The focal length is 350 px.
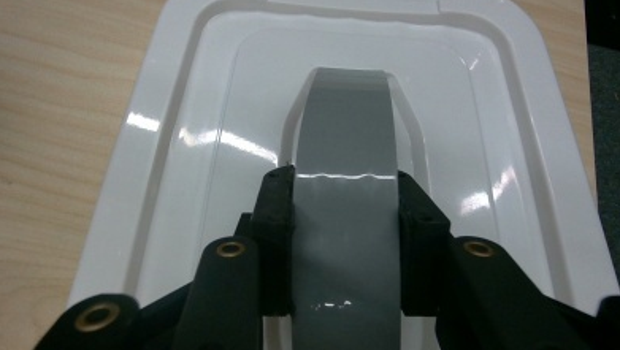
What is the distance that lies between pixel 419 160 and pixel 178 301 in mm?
121

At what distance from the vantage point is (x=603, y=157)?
91.9 cm

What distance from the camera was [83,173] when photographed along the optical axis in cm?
14.4

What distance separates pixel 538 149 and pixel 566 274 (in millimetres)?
56

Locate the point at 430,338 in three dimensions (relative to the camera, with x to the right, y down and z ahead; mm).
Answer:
(38, 52, 110)

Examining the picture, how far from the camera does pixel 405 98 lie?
0.169 m

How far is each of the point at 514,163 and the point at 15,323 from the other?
20.9 cm

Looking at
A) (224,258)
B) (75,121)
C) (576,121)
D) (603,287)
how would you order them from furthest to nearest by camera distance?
(576,121)
(75,121)
(603,287)
(224,258)

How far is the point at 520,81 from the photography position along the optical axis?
0.166m

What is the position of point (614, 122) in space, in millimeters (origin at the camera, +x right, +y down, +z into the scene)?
(838, -144, 956)

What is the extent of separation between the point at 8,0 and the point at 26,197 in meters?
0.111

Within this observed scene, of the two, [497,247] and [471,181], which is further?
[471,181]

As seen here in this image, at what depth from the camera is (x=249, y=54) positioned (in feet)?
0.564

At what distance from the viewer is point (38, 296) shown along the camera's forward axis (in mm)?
127

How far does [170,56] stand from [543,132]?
0.564ft

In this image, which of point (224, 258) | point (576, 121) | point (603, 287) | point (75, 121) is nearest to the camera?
point (224, 258)

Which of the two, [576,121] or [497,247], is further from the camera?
[576,121]

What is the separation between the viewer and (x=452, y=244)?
72mm

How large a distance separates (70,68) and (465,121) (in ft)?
0.627

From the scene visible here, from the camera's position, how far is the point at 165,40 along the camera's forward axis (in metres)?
0.162

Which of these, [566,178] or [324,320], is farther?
[566,178]

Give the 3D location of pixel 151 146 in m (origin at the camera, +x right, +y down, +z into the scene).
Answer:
(-0.062, -0.011, 0.132)

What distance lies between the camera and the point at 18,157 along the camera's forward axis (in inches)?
5.68
